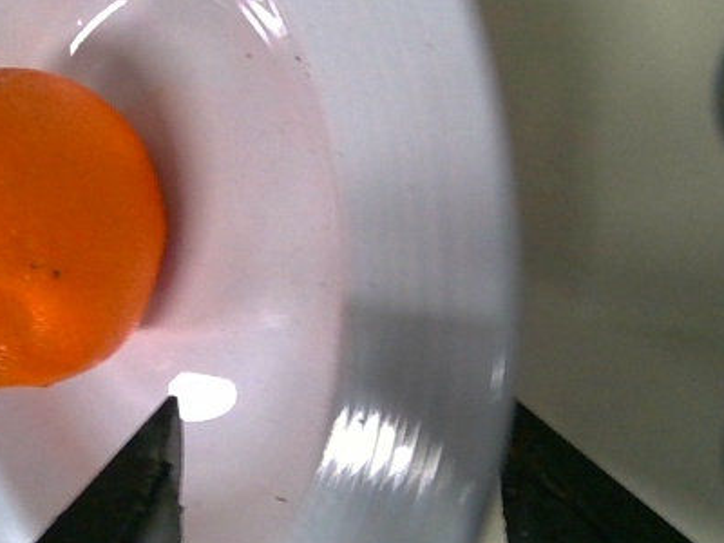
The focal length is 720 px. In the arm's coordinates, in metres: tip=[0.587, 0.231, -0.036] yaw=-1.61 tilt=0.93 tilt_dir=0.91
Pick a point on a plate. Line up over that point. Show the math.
Plate: pixel (314, 487)
Going straight down, the gripper lands at: (368, 403)
Gap right in the image: about -0.011 m
Gap up in the image: about -0.016 m
Image right, in the arm's axes = (cos(yaw), sin(yaw)) = (cos(-1.61), sin(-1.61)) = (-0.039, -0.999)
Image up, in the arm's axes = (-sin(yaw), cos(yaw)) = (0.999, -0.039)
Move = gap right * image right + gap up * image up = -0.011 * (-0.039, -0.999) + (-0.016) * (0.999, -0.039) = (-0.016, 0.012) m
Target = tip + move = (0.587, 0.231) + (-0.016, 0.012) = (0.571, 0.243) m
Length of the move = sqrt((-0.016)^2 + 0.012^2) = 0.02000 m
Lined up already (within 0.02 m)? 0.02000 >= 0.02, so no
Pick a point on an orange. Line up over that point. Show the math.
Orange: pixel (8, 218)
Going straight down, the gripper lands at: (368, 403)
Gap right in the image: about -0.071 m
Gap up in the image: about 0.026 m
Image right, in the arm's axes = (cos(yaw), sin(yaw)) = (cos(-1.61), sin(-1.61)) = (-0.039, -0.999)
Image up, in the arm's axes = (-sin(yaw), cos(yaw)) = (0.999, -0.039)
Move = gap right * image right + gap up * image up = -0.071 * (-0.039, -0.999) + 0.026 * (0.999, -0.039) = (0.029, 0.070) m
Target = tip + move = (0.587, 0.231) + (0.029, 0.070) = (0.616, 0.301) m
Length of the move = sqrt(0.029^2 + 0.070^2) = 0.076 m
Lined up already (within 0.02 m)? 0.076 >= 0.02, so no
